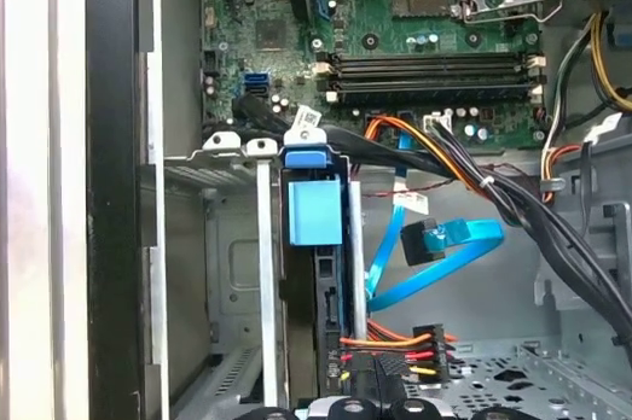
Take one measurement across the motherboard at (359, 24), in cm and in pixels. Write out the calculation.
True size ≈ 24.0 cm
Endpoints: (203, 24), (538, 24)
Size in the image = 538 − 203 = 335 px
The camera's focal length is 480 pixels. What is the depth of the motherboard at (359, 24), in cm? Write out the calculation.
Distance = focal length × true size / size in the image = 480 × 24.0 / 335 = 34.4 cm
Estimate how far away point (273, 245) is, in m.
0.200
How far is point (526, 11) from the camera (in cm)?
33.8
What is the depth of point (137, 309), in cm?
17.6
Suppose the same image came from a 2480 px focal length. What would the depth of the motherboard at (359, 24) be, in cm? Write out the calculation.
Distance = focal length × true size / size in the image = 2480 × 24.0 / 335 = 177.7 cm
